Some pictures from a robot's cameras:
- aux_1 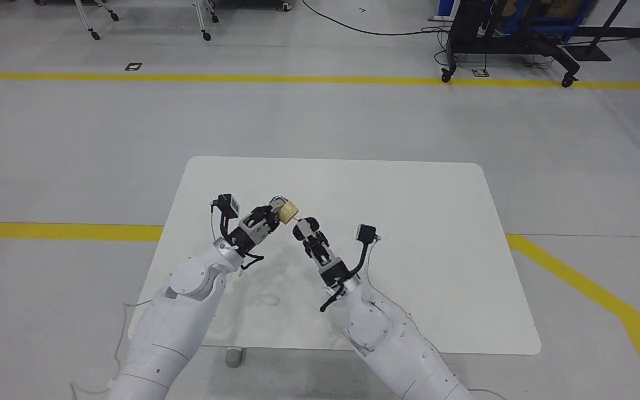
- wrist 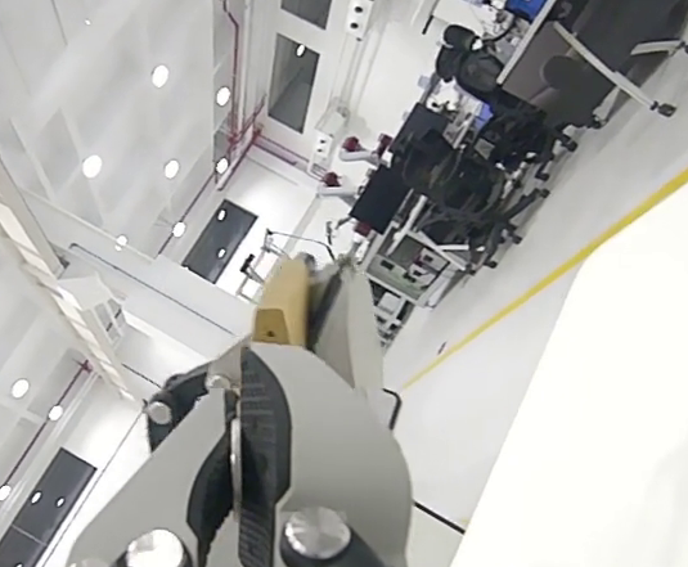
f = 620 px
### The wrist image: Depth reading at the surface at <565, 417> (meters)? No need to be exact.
The estimated depth of the surface at <565, 417> from the camera is 0.5 m.

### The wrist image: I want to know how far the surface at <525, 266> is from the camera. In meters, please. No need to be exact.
The camera is separated from the surface at <525, 266> by 4.1 m.

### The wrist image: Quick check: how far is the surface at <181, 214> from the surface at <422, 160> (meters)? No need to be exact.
Between the surface at <181, 214> and the surface at <422, 160>, the distance is 3.1 m.

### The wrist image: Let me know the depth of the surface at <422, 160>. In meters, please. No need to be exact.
Looking through the camera, the surface at <422, 160> is about 5.0 m away.

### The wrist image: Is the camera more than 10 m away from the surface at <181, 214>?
no

